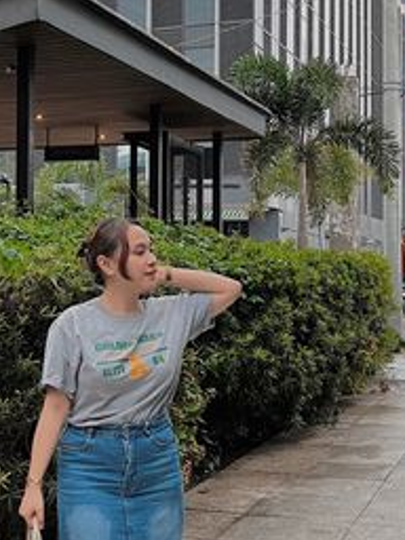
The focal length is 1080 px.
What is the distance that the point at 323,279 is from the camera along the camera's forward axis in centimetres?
1084

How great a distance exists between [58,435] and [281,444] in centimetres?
663

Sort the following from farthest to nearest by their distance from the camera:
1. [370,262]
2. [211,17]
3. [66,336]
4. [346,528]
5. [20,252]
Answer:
[211,17], [370,262], [346,528], [20,252], [66,336]

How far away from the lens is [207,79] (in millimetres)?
15591

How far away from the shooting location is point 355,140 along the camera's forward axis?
2680 cm

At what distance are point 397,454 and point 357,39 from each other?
166ft

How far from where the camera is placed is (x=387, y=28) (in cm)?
2160

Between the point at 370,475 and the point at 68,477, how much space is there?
5392 mm

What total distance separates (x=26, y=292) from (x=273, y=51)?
35.3 m

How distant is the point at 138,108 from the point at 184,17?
22.5 meters

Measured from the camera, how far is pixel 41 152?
23196mm

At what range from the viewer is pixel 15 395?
16.3 ft

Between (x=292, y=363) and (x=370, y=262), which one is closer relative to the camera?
(x=292, y=363)

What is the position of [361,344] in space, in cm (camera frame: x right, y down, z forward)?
(182, 85, 1265)

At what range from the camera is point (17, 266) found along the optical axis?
4.77 meters

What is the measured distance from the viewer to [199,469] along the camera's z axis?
8.27 m

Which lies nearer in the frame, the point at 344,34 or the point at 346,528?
the point at 346,528

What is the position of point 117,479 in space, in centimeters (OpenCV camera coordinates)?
(-26, 63, 327)

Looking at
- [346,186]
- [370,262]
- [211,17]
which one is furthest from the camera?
[211,17]

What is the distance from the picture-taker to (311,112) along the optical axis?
2607cm

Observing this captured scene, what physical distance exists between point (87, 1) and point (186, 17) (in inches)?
1068

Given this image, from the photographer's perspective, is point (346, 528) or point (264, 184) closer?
point (346, 528)

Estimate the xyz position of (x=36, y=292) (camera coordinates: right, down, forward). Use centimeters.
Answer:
(-80, 11, 518)
